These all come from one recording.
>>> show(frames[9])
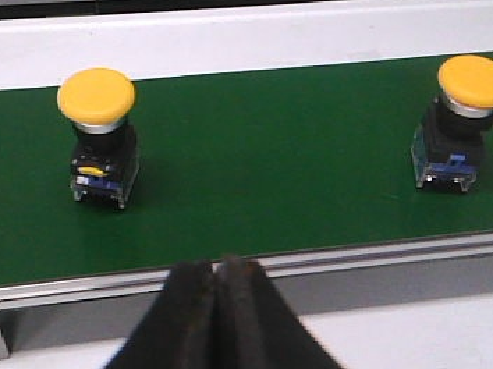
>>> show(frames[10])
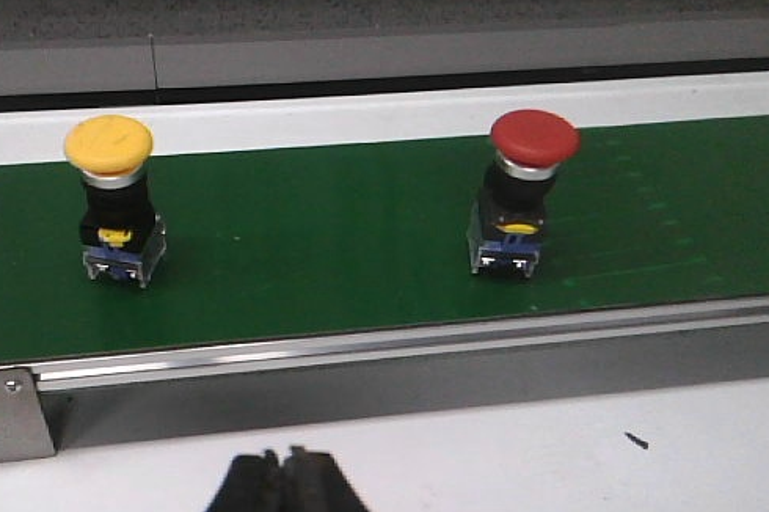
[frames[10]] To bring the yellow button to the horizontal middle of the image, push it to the right.
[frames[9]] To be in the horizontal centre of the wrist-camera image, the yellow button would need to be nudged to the right.
